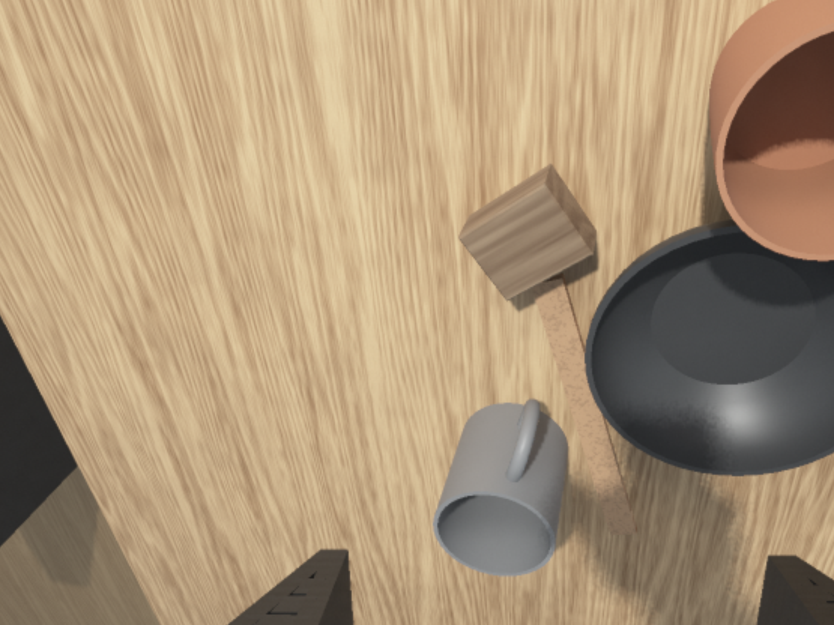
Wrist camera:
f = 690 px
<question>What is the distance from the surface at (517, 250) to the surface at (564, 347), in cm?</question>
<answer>9.0</answer>
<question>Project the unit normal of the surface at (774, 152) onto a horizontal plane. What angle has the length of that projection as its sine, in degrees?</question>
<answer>0</answer>
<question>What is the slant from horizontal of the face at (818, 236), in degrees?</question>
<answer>89</answer>
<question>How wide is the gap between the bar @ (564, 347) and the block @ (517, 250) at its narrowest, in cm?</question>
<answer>0.8</answer>
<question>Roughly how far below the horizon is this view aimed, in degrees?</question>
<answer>54</answer>
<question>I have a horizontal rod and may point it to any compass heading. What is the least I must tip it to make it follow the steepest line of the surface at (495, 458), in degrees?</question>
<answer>90</answer>
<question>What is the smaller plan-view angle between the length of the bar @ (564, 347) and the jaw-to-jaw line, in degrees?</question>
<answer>72</answer>
